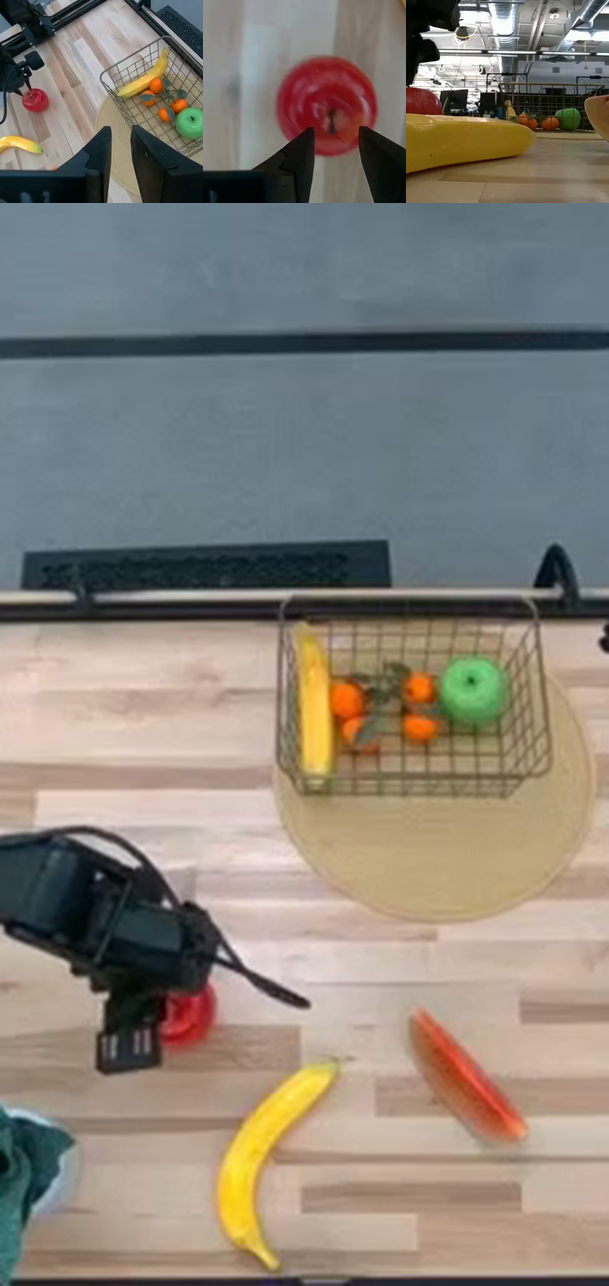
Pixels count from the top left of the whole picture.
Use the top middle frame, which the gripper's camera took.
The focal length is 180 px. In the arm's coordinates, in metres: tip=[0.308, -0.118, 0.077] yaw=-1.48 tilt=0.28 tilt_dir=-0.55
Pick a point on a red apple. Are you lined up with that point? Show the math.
Red apple: at (326, 104)
Going straight down, the gripper lands at: (329, 127)
Offset right in the image ≈ -0.002 m
Offset up in the image ≈ 0.016 m
Image right, in the arm's axes = (cos(yaw), sin(yaw)) = (cos(-1.48), sin(-1.48)) = (0.091, -0.996)
Image up, in the arm's axes = (-sin(yaw), cos(yaw)) = (0.996, 0.091)
Move = offset right × image right + offset up × image up = -0.002 × (0.091, -0.996) + 0.016 × (0.996, 0.091) = (0.016, 0.003) m
Target = tip + move = (0.308, -0.118) + (0.016, 0.003) = (0.324, -0.115) m
Length of the move = √(0.016² + 0.003²) = 0.016 m
Lined up (within 0.02 m)? 0.016 < 0.02, so yes
